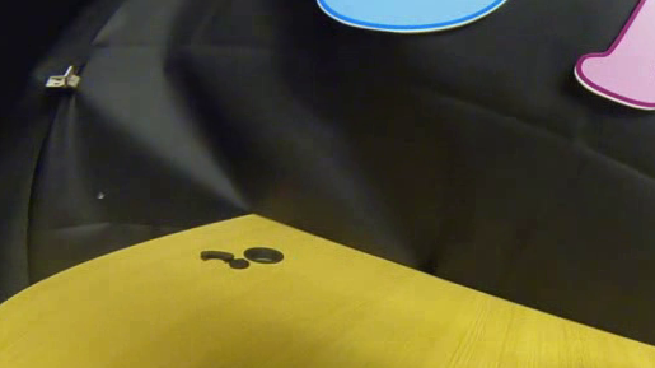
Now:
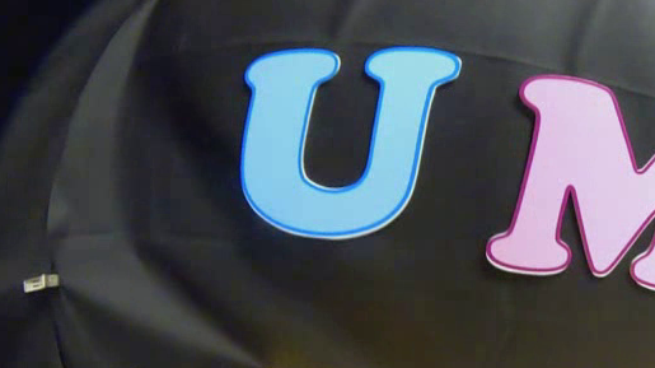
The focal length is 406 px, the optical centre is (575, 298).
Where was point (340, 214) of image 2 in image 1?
[418, 9]
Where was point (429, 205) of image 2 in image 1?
[521, 22]
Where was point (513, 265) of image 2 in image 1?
[603, 88]
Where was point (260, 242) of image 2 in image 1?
[304, 52]
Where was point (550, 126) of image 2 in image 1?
out of view
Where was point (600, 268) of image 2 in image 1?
out of view
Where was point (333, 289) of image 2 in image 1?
[371, 101]
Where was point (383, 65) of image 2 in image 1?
out of view
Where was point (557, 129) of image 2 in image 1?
out of view
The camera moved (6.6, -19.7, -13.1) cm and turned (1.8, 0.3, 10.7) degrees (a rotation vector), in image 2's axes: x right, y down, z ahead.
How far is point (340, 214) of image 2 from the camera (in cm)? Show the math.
Match in image 1: (418, 9)
Lens distortion: too large to triangulate
Estimated depth ≈ 48.0 cm
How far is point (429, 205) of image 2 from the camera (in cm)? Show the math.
Match in image 1: (521, 22)
Lens distortion: too large to triangulate
Estimated depth ≈ 50.4 cm
